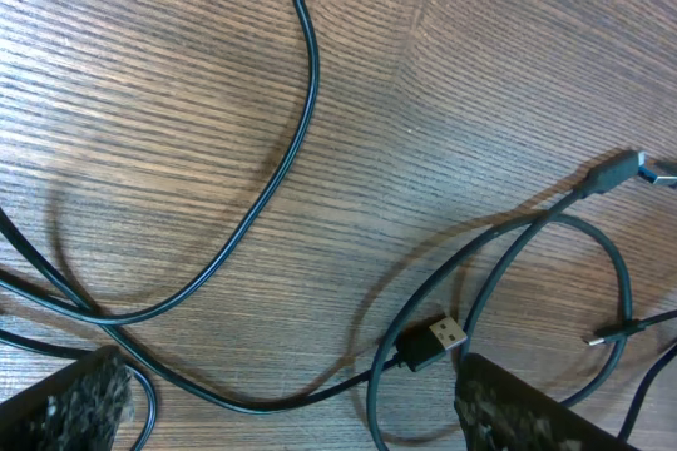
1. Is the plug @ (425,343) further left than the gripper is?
no
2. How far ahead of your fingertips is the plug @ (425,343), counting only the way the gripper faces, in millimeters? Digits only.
62
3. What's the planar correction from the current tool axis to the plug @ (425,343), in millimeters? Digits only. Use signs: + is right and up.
[55, -48]
